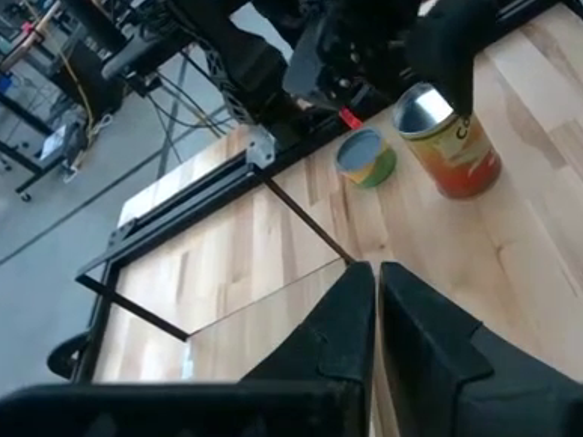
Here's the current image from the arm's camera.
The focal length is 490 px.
How about the can at (445, 137), does it exceed 1.1 inches across? Yes
How long is the can at (445, 137), measured along its longest visible side? Use inches. Round it. Probably 5 inches.
i need the depth for the can at (445, 137)
Use inches. Round it. Somewhere near 16 inches.
